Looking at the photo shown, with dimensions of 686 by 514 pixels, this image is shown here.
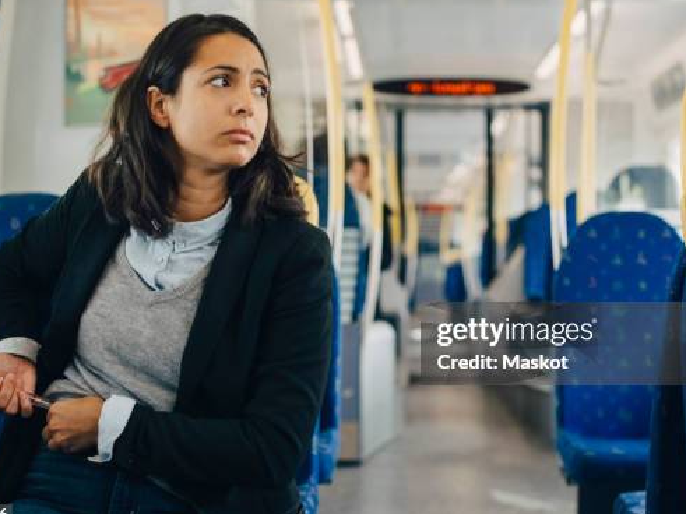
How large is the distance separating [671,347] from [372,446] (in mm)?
3447

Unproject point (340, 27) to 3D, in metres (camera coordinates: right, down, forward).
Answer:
(-0.02, -1.81, 7.34)

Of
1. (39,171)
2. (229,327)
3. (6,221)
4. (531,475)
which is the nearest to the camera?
(229,327)

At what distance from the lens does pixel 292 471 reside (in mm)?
1334

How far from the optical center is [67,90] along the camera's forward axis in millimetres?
3460

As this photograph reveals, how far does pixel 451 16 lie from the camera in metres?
7.14

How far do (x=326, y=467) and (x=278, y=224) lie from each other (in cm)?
113

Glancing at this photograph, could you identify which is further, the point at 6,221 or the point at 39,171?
the point at 39,171

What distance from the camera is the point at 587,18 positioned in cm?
382

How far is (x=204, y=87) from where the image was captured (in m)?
1.39

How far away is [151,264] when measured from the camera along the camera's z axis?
4.62 feet

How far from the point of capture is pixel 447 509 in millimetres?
3692

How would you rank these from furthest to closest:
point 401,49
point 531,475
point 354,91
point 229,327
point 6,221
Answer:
point 354,91 > point 401,49 > point 531,475 > point 6,221 > point 229,327

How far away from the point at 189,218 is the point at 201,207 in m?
0.03

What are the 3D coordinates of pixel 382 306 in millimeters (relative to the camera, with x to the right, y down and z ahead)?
(289, 366, 6878)

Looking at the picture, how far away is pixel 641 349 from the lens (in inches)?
101

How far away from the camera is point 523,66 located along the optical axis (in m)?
8.58

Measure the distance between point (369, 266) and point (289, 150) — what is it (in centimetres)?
372

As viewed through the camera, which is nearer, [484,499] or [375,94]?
[484,499]

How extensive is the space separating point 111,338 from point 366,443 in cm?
349

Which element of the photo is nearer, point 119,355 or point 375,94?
point 119,355

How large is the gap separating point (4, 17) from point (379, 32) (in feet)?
14.7

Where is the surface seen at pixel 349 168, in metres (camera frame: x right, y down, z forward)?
(0.05, -0.58, 6.12)
